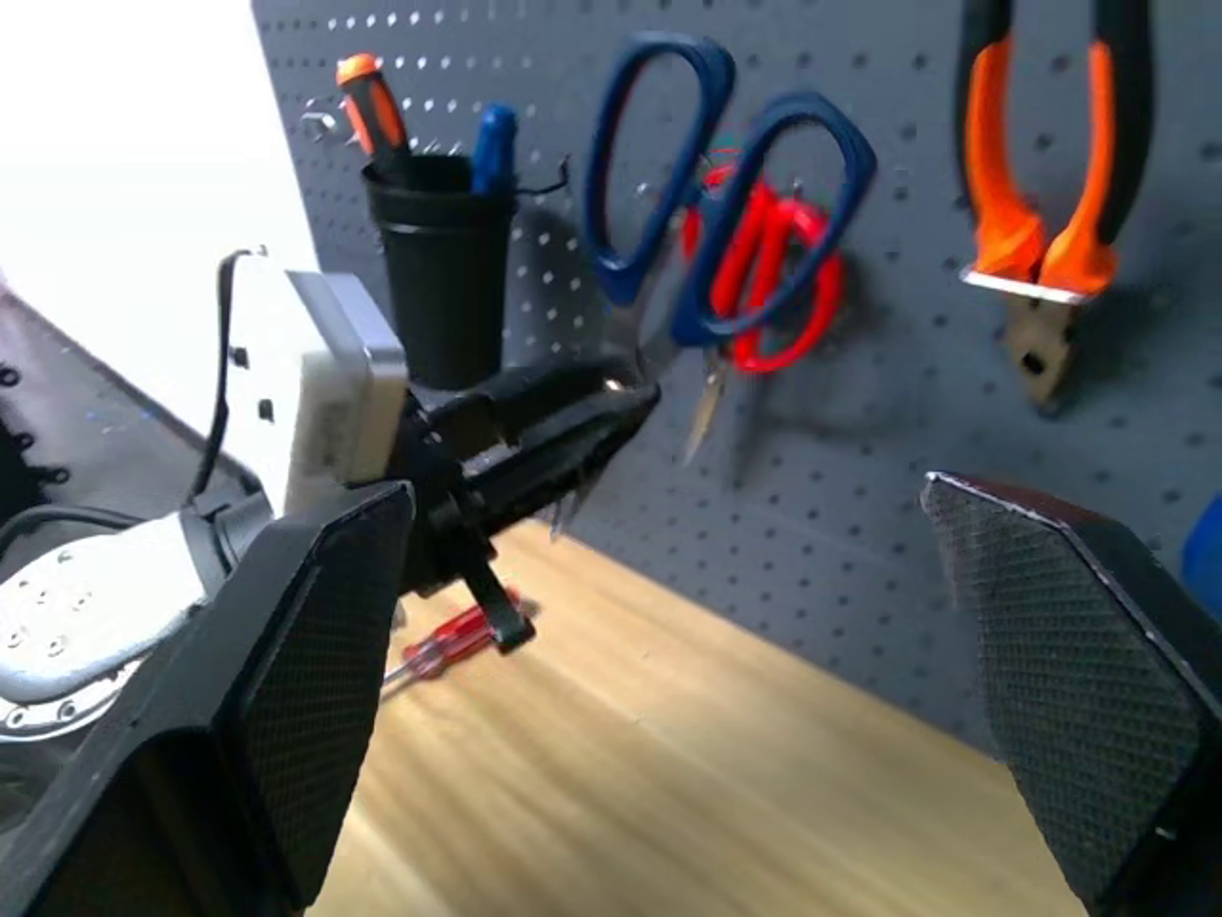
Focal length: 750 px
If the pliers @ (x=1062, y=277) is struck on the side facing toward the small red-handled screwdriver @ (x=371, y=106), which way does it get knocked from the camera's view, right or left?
Right
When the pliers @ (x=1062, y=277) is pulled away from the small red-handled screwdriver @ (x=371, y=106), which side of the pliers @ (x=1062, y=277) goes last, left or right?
Left
